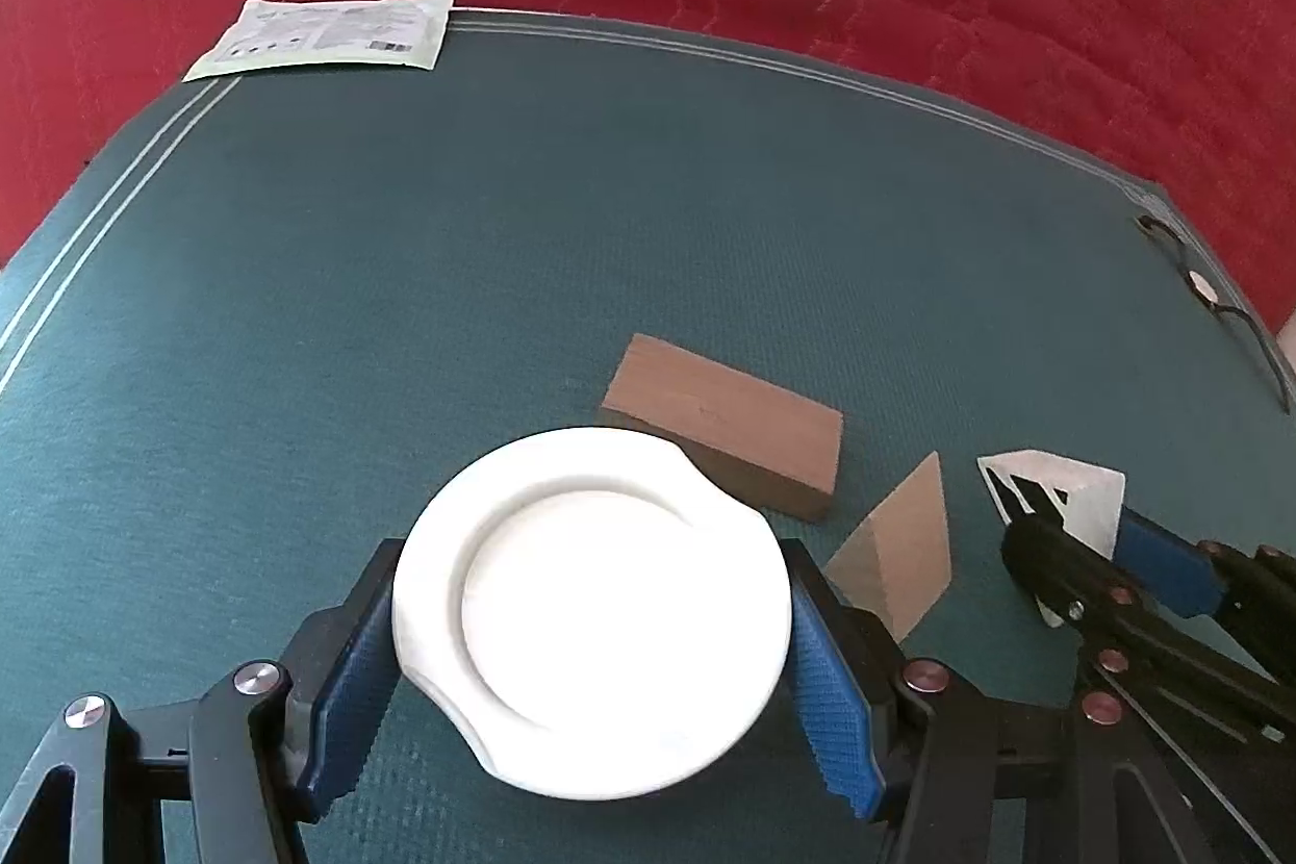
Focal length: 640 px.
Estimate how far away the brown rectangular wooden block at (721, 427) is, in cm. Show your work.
True size ≈ 6.0 cm
Endpoints: (610, 382), (837, 475)
Apparent size = √((837 - 610)² + (475 - 382)²) = 245 px
Depth = focal length · true size / apparent size = 640 · 6.0 / 245 = 15.7 cm
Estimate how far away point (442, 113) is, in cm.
26.1
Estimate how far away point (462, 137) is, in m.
0.25
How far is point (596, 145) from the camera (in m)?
0.26
